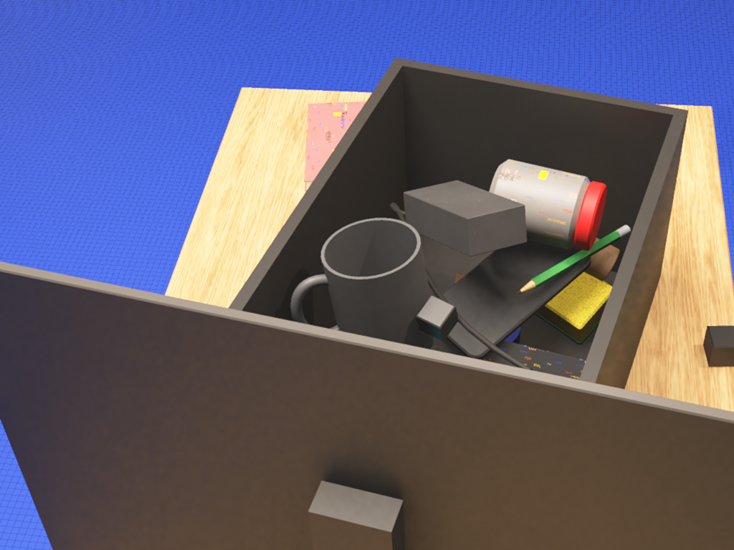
Input: dist the point at [282, 435] to the block at [466, 218] in metres? Number only.
Output: 0.356
Input: dist the cube at [437, 318] to the pencil at [575, 259] in metres? Number only.
Output: 0.200
Input: dist the phone at [499, 288] to the point at [43, 367] in metres? Number only.
Output: 0.502
Input: dist the point at [424, 87] to the point at [532, 41] in metres? Number only.
Output: 2.074
Input: dist the point at [515, 117] to the point at [416, 124] in metres? Number only.
Output: 0.112
Input: Does the camera see the phone at [499, 288] from a shorter distance than the point at [282, 435]?
Output: No.
Input: So how much further back is the point at [424, 87] than the cube at [437, 318], then in metres? Number only.
Output: 0.216
Input: Please identify which of the pencil at [575, 259] and the point at [43, 367] is nearest the camera.
Output: point at [43, 367]
